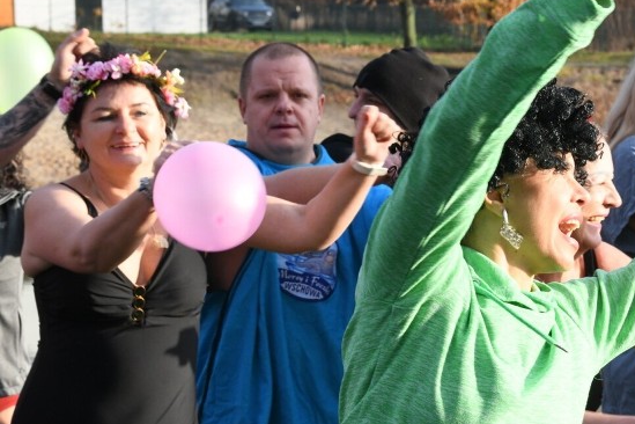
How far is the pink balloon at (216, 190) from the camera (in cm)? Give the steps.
Opposite edges: (152, 195), (267, 195)
Physical span ≈ 23.3 cm
Span in the image = 267 - 152 = 115 px
Focal length ≈ 2670 px
Depth = focal length · physical span / span in the image = 2670 · 23.3 / 115 = 541.0 cm
